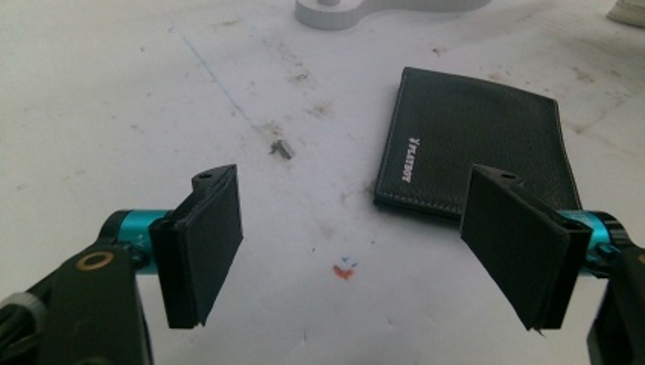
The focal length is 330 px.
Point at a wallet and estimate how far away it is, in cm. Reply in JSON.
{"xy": [469, 122], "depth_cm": 19.2}
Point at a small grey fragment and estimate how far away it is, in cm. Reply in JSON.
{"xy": [280, 146], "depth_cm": 18.9}
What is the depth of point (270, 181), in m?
0.173
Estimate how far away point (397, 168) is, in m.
0.167
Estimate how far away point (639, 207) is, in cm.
17.7
